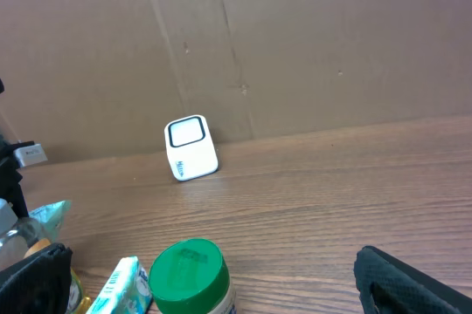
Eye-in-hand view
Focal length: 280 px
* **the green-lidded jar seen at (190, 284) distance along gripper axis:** 8.6 centimetres.
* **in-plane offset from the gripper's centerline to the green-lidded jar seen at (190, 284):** 2.3 centimetres to the left, 11.1 centimetres down.
